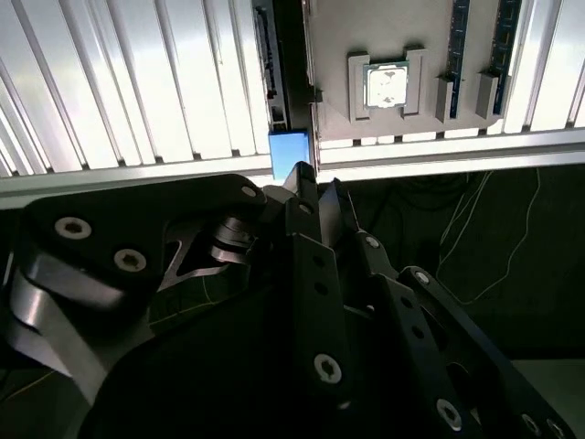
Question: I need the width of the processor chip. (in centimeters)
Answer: Around 3.5 cm

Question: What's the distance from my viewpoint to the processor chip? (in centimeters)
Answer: Around 30.1 cm

